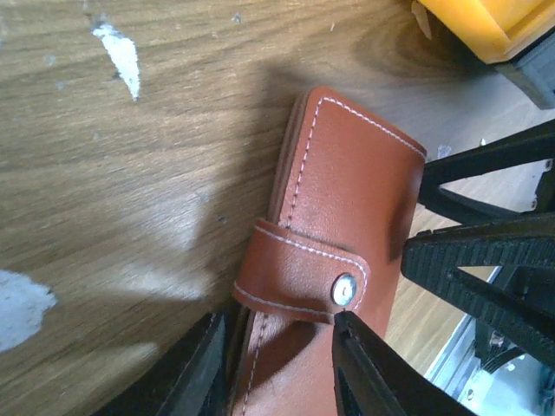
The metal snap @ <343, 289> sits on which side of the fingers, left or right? Right.
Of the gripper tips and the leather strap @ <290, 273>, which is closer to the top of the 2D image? The leather strap @ <290, 273>.
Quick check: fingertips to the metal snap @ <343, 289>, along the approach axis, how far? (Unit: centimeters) 0.7 centimeters.
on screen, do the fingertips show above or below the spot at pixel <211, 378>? Above.
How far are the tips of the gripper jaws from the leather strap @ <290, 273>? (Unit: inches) 0.8 inches.
